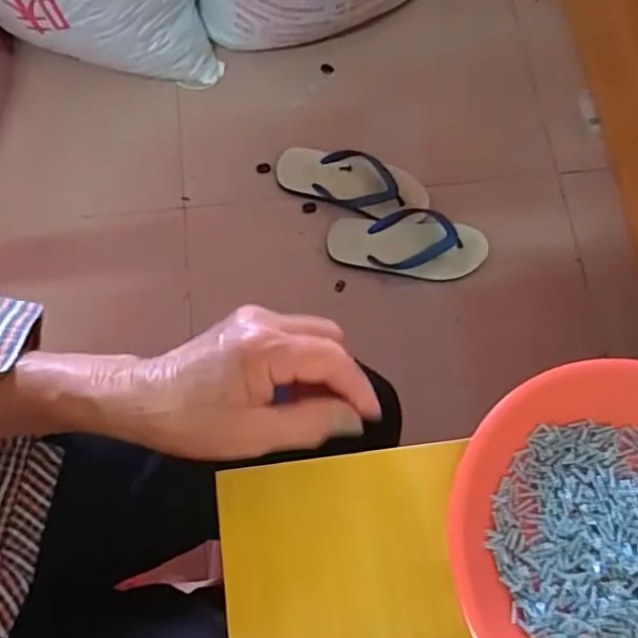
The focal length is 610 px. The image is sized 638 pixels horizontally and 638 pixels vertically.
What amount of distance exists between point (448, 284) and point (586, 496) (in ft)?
1.942

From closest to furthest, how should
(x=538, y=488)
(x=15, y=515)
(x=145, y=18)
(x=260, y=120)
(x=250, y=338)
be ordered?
(x=250, y=338), (x=538, y=488), (x=15, y=515), (x=145, y=18), (x=260, y=120)

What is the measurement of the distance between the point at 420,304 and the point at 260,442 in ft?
2.099

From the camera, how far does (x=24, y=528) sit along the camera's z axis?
39.0cm

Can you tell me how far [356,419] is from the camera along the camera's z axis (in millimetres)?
333

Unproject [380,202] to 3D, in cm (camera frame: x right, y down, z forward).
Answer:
(9.3, -17.5, 91.9)

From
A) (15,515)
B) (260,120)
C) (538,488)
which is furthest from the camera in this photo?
(260,120)

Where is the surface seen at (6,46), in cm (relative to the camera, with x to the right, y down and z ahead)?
(-53.0, -46.2, 103.8)

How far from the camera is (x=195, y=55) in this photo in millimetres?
986

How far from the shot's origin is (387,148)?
3.535 ft

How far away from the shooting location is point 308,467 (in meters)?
0.352

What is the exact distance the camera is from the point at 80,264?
3.004ft

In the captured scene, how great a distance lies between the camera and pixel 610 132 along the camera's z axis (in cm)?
95.0

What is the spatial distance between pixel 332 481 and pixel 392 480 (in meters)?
0.034

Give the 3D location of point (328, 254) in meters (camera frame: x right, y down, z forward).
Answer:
(0.014, -0.098, 0.924)

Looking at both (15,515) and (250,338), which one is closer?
(250,338)

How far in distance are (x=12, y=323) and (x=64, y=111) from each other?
2.536ft

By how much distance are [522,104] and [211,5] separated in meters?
0.538

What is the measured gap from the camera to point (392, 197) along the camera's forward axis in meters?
0.919

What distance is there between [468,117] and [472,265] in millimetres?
332

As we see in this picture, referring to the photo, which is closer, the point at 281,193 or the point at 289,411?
the point at 289,411

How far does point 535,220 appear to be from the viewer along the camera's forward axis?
951mm

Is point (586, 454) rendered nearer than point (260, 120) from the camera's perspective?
Yes
